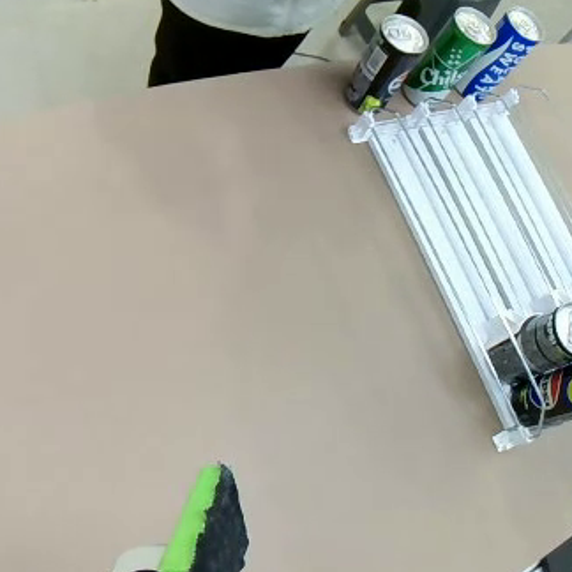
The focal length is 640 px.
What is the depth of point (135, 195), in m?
0.560
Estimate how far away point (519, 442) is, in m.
0.623
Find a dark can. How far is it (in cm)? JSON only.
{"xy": [555, 338], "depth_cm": 54.8}
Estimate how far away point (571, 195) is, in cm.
80.1
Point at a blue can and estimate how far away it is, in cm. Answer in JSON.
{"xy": [519, 32], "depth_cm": 68.1}
